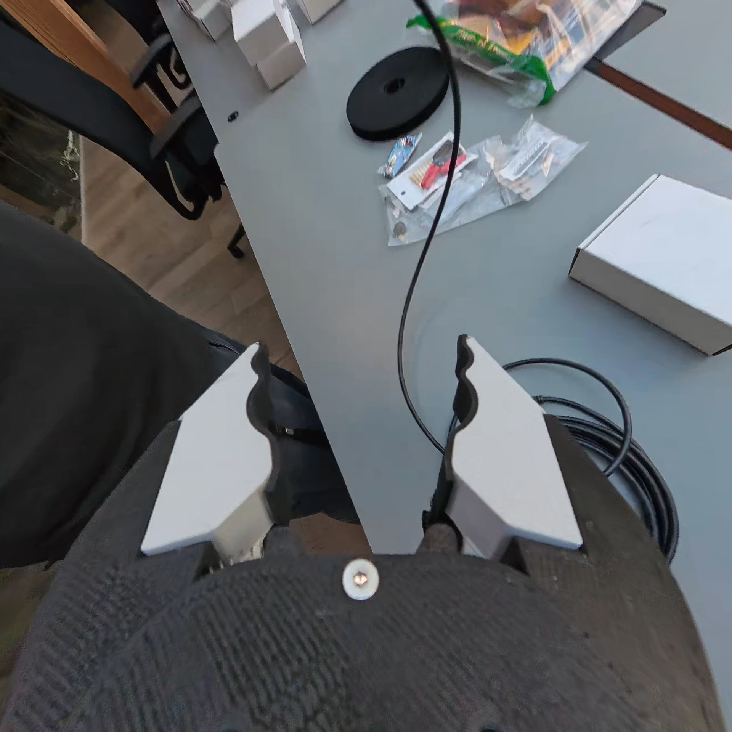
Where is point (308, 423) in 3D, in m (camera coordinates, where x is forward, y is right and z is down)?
(0.501, -0.094, 0.094)

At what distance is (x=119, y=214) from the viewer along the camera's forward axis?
250.2cm

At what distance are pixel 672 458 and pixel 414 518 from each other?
261 millimetres

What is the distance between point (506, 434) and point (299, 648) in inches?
2.56

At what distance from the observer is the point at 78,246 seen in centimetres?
31.1

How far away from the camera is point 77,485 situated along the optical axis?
25.7 cm

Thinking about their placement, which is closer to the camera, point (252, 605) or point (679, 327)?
point (252, 605)

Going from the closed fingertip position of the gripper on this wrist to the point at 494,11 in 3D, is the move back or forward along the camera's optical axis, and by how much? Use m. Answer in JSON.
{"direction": "forward", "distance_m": 0.307}

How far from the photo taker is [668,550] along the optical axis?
263mm

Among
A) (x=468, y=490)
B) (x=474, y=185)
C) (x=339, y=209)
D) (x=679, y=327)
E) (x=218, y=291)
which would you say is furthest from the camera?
(x=218, y=291)

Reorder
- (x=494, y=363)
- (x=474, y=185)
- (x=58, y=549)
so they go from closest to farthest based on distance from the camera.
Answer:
(x=494, y=363) → (x=58, y=549) → (x=474, y=185)

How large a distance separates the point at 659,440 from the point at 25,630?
274.9cm

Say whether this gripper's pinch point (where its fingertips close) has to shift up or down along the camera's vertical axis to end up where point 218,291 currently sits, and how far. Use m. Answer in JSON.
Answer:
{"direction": "up", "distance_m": 0.416}

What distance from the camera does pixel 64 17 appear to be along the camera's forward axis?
1.355 metres

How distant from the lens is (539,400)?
1.120 feet

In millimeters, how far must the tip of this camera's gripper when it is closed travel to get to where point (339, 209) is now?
475

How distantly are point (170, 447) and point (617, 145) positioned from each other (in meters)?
0.573

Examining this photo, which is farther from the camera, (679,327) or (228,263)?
(228,263)

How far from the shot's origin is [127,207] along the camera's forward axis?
2.489 m

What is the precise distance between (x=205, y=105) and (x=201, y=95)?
62 millimetres

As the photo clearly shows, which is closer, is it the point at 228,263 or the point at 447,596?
the point at 447,596

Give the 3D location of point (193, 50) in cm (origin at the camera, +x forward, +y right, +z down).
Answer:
(100.6, -56.4, -103.2)

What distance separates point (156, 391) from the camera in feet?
1.104

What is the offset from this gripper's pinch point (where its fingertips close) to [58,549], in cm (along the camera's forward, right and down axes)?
(10.8, -26.0, 17.0)

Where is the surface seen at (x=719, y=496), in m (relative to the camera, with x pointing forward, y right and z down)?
(0.273, 0.314, 0.116)

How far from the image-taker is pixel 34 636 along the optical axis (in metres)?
0.047

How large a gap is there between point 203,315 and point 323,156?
56.76 inches
